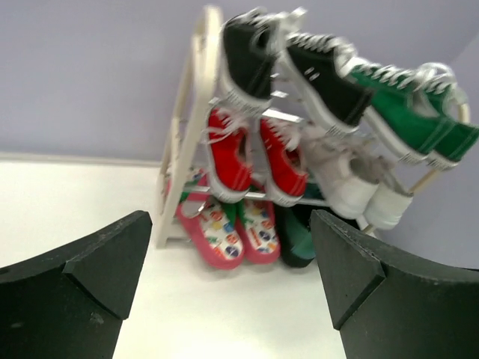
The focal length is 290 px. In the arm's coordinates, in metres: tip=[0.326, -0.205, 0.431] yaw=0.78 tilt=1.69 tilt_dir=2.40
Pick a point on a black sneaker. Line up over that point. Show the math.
Black sneaker: pixel (313, 60)
Where the gripper would land: below the picture
Offset right in the picture ≈ 0.115 m
Offset up in the picture ≈ 0.317 m
Picture right, in the arm's axes = (cos(yaw), sin(yaw)) = (cos(0.78), sin(0.78)) = (0.711, 0.703)
Picture up, in the arm's axes = (-sin(yaw), cos(yaw)) = (-0.703, 0.711)
Move = offset right * picture right + offset up * picture up = 0.115 * (0.711, 0.703) + 0.317 * (-0.703, 0.711) = (-0.141, 0.306) m
Target = tip + move = (0.326, -0.205) + (-0.141, 0.306) = (0.185, 0.101) m
Distance to move = sqrt((-0.141)^2 + 0.306^2) = 0.337 m
Lined up to begin with (within 0.02 m)? 0.337 >= 0.02, so no
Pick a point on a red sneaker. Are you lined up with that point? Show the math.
Red sneaker: pixel (287, 176)
Where the gripper would land: below the picture
Offset right in the picture ≈ 0.144 m
Offset up in the picture ≈ 0.251 m
Picture right, in the arm's axes = (cos(yaw), sin(yaw)) = (cos(0.78), sin(0.78)) = (0.711, 0.703)
Picture up, in the arm's axes = (-sin(yaw), cos(yaw)) = (-0.703, 0.711)
Move = offset right * picture right + offset up * picture up = 0.144 * (0.711, 0.703) + 0.251 * (-0.703, 0.711) = (-0.074, 0.280) m
Target = tip + move = (0.326, -0.205) + (-0.074, 0.280) = (0.252, 0.075) m
Distance to move = sqrt((-0.074)^2 + 0.280^2) = 0.290 m
Lined up (within 0.02 m)? 0.290 >= 0.02, so no
